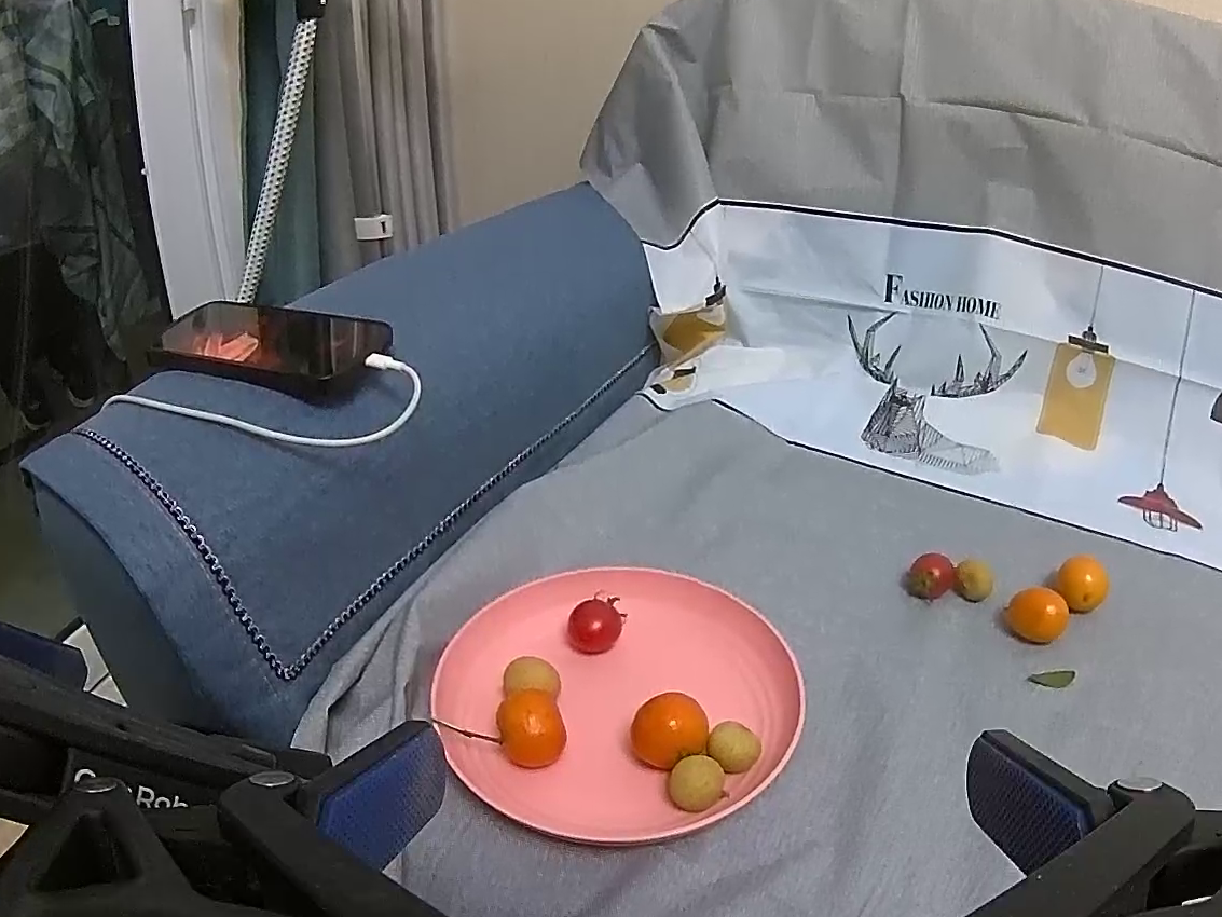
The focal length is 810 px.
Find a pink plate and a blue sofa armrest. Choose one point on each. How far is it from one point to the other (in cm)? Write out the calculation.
Pink plate: at (544, 808), depth ≈ 37.8 cm
Blue sofa armrest: at (339, 490), depth ≈ 41.1 cm
Gap across the image ≈ 20.1 cm
Depth gap = 41.1 − 37.8 = 3.3 cm
Total distance = √(gap across the image² + depth gap²) = √(20.1² + 3.3²) = 20.4 cm
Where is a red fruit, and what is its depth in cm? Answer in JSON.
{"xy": [932, 576], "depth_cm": 52.7}
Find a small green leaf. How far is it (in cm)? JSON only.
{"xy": [1053, 679], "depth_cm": 46.9}
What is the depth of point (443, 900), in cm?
33.8
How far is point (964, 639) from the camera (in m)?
0.501
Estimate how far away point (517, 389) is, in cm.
56.6
